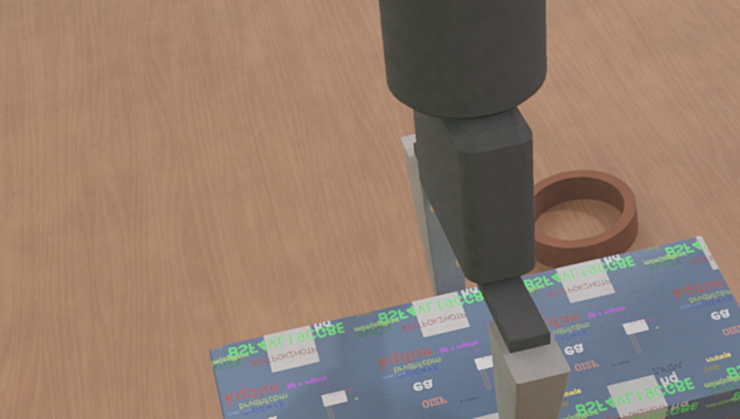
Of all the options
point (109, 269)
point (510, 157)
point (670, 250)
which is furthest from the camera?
point (109, 269)

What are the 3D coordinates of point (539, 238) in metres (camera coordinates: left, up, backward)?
(-0.132, -0.023, -1.032)

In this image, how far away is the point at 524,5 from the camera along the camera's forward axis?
40.6 centimetres

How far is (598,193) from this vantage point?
1083 mm

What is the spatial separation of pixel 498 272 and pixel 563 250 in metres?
0.582

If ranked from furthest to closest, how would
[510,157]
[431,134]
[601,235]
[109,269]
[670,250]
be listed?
[109,269], [601,235], [670,250], [431,134], [510,157]

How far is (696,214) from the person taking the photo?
105.2 cm

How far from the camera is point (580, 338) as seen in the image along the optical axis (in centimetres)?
51.8

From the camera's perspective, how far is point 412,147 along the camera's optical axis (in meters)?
0.537

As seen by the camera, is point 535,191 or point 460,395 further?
point 535,191

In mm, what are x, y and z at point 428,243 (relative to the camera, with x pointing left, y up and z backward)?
(-24, -14, -542)

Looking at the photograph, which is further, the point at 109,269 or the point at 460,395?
the point at 109,269

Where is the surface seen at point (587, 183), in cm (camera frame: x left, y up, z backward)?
(-17.7, 2.1, -108.1)

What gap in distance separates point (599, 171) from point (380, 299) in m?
0.206

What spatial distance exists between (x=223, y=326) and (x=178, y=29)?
484 millimetres

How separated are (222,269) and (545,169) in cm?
28.7

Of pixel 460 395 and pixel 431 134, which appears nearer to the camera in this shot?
pixel 431 134

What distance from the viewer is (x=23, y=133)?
134.8 centimetres

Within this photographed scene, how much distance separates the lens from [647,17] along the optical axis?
50.22 inches

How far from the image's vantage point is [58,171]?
1.283 meters

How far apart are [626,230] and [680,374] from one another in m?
0.528

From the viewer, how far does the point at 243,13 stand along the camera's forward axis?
144.1 cm

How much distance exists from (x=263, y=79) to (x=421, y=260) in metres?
0.340
